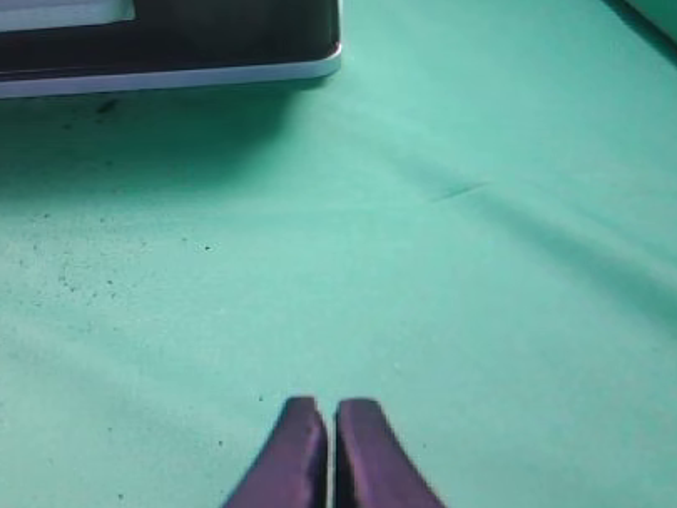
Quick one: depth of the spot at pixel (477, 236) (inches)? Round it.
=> 14 in, roughly.
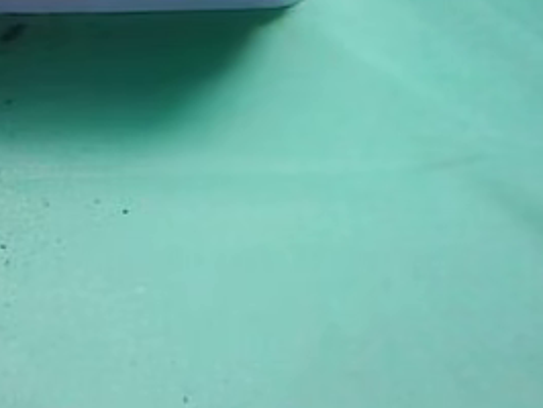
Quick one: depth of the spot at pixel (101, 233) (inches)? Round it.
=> 14 in, roughly.
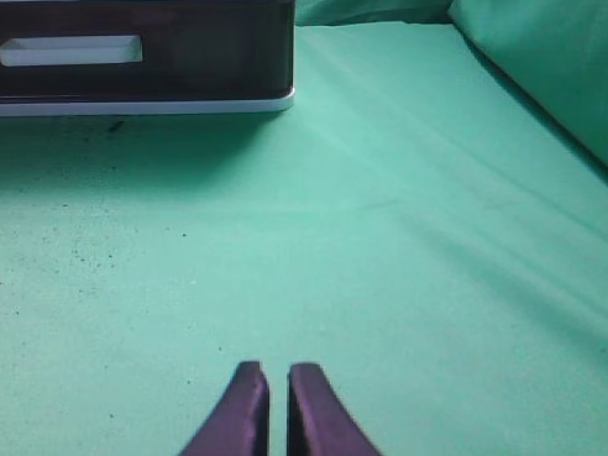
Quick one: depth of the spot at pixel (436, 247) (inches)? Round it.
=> 14 in, roughly.
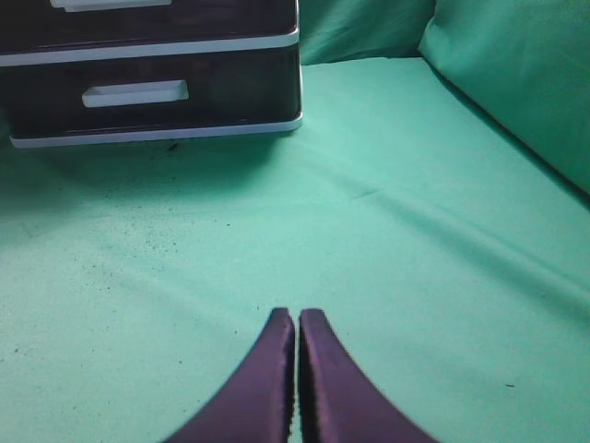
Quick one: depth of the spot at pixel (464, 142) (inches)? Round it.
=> 17 in, roughly.
